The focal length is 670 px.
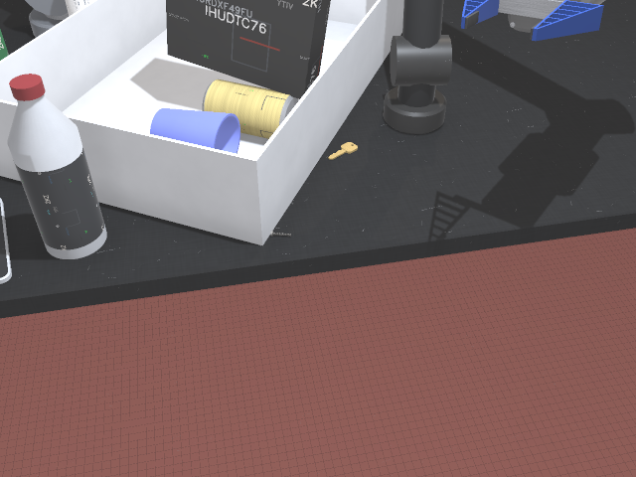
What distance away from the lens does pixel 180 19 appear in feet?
2.898

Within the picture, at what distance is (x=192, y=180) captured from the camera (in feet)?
2.466

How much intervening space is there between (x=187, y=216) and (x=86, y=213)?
0.115 metres

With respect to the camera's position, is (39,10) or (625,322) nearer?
(39,10)

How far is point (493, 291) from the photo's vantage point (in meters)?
1.867

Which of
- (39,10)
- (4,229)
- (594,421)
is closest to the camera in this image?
(4,229)

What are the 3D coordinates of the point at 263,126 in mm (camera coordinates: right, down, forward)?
(-73, -150, 898)

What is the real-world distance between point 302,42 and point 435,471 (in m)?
1.020

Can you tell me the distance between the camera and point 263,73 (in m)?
0.891

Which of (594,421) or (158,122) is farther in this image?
(594,421)

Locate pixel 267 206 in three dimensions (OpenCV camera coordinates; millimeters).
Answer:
(-57, -37, 763)

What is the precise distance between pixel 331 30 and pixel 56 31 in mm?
474

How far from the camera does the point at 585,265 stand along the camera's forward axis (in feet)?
6.377

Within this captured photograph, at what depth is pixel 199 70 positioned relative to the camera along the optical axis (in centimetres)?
108.5

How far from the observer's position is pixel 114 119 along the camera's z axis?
0.974m

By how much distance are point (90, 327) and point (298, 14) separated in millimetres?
1224

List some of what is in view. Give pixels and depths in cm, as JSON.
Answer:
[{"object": "bottle", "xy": [54, 173], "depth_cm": 68.3}, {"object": "cup", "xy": [199, 128], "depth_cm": 83.5}, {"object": "can", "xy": [249, 105], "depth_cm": 89.6}]

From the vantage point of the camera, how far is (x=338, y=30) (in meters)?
1.194
